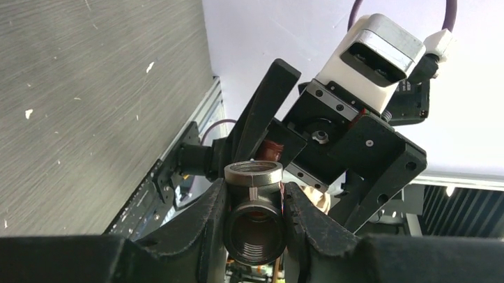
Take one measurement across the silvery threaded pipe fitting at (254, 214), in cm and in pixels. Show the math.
True size ≈ 4.6 cm
Edges: (254, 161), (254, 265)
Size in pixels = 265 - 161 = 104 px
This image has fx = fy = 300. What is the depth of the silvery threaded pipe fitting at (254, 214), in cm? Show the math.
Distance = focal length · true size / size in pixels = 300 · 4.6 / 104 = 13.3 cm
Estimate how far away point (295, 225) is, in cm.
8.9
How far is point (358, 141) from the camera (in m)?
0.235
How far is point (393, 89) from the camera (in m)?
0.224
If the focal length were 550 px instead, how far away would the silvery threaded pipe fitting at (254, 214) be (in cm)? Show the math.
Distance = focal length · true size / size in pixels = 550 · 4.6 / 104 = 24.3 cm
